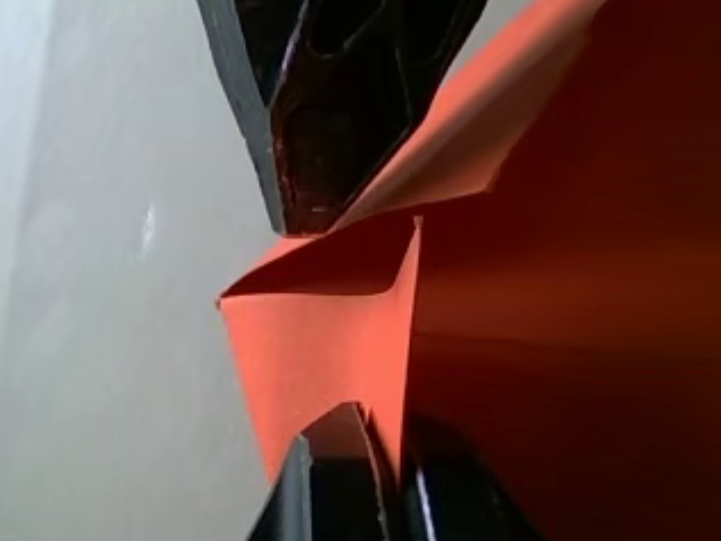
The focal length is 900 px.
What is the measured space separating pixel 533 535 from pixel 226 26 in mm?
57

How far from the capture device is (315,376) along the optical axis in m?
0.113

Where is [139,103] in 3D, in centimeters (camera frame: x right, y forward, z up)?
(-4.5, 18.5, 3.4)

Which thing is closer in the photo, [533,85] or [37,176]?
[533,85]

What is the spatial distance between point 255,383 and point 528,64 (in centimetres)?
5.5

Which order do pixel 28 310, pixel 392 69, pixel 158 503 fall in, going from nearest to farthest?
pixel 392 69 < pixel 158 503 < pixel 28 310

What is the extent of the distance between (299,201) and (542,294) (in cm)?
2.8

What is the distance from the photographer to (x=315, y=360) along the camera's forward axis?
0.374 ft

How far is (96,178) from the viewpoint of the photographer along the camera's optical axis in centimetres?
18.6

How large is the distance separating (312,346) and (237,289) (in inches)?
0.98

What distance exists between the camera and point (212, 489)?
0.445 ft

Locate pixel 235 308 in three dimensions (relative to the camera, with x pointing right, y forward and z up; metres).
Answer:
(-0.019, 0.136, -0.006)

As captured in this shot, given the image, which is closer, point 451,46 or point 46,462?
point 451,46

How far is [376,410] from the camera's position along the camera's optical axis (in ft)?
0.312

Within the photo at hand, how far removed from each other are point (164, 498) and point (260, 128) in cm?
7.3

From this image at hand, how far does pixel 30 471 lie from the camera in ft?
0.549

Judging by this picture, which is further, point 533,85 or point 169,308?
point 169,308

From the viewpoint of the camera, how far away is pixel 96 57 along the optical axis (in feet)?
0.661

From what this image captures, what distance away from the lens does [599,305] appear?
0.321ft

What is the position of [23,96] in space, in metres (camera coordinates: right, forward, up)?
(-0.082, 0.218, 0.042)

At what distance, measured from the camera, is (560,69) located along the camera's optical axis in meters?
0.104

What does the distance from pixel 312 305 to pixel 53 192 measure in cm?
10.2

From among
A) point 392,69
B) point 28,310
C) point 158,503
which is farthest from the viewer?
point 28,310
